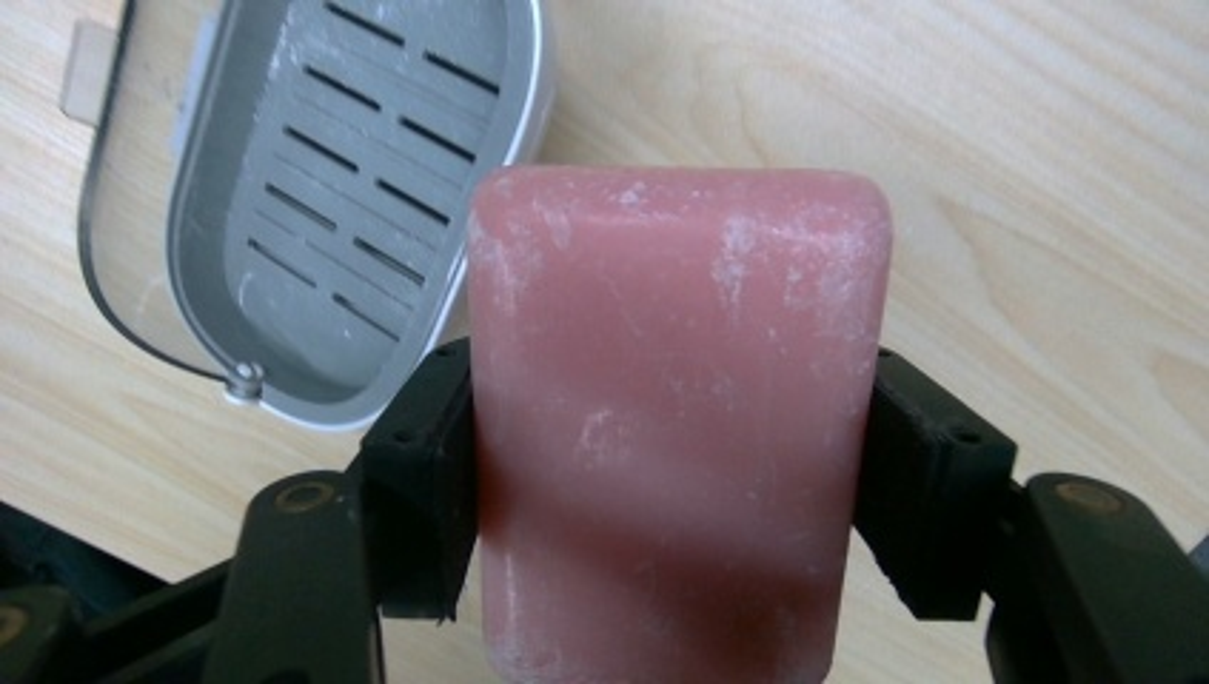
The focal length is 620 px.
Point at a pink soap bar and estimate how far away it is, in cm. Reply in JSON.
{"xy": [677, 289], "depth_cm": 7.2}
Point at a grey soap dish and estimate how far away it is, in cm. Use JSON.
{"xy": [309, 121], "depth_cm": 16.1}
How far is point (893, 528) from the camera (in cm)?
7.8
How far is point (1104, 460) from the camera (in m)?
0.201
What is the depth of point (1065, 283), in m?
0.188
